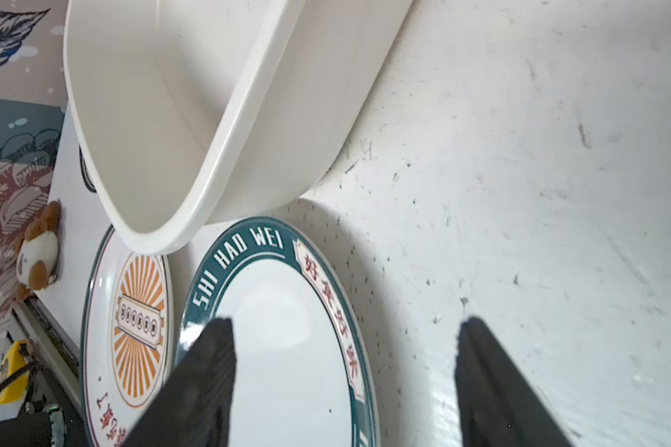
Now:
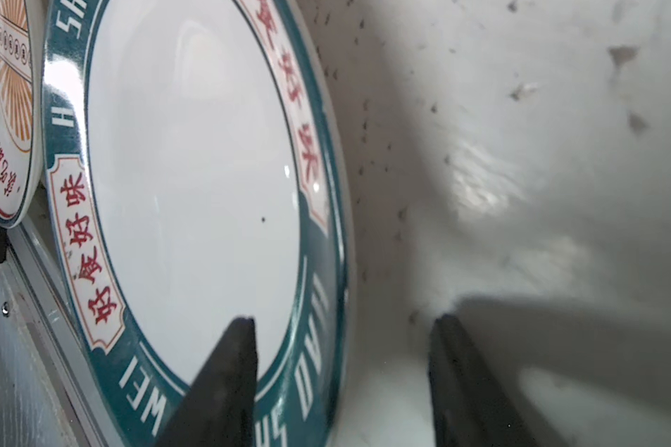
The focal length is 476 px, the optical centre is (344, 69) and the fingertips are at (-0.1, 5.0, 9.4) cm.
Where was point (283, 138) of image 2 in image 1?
[338, 355]
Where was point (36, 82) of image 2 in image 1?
[165, 344]
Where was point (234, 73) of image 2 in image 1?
[307, 323]
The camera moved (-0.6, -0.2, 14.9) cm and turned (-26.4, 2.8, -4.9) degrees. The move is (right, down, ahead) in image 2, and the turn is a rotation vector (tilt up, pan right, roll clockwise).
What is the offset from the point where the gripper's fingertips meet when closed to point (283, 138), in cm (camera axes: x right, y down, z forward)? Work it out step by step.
In image 1: (338, 355)
Lens distortion: small, but non-square pixels can throw off triangulation
Depth by eye ≈ 11.3 cm
Right of the camera = (x - centre x) × depth / focal length = (283 - 344) × 11.3 / 476 = -1.4 cm
Down from the camera = (y - centre y) × depth / focal length = (138 - 69) × 11.3 / 476 = 1.6 cm
Offset = (right, down, depth) - fingertips = (-1.4, 1.6, 11.3) - (-0.1, 5.0, 9.4) = (-1.3, -3.4, 1.9) cm
If I closed now, would that point be between the fingertips? no
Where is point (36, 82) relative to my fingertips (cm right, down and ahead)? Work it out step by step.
In image 1: (165, 344)
Lens distortion: small
Corrected for the turn = (165, 344) rotated by (26.4, -2.8, 4.9) degrees = (151, 87)
Parallax in x = 151 - 36 = 115 px
Pixels from centre = 151 - 344 = -193 px
Depth = (focal length × move right - pixels from centre × move ahead) / parallax = (476 × (-0.6) - (-193) × 14.9) / 115 = (-285.6 - (-2875.7)) / 115 = 2590.1 / 115 = 22.5 cm
Right of the camera = (x - centre x) × depth / focal length = (36 - 344) × 22.5 / 476 = -14.6 cm
Down from the camera = (y - centre y) × depth / focal length = (82 - 69) × 22.5 / 476 = 0.6 cm
Offset = (right, down, depth) - fingertips = (-14.6, 0.6, 22.5) - (-0.1, 5.0, 9.4) = (-14.5, -4.4, 13.1) cm
If I closed now, would that point be between the fingertips? no
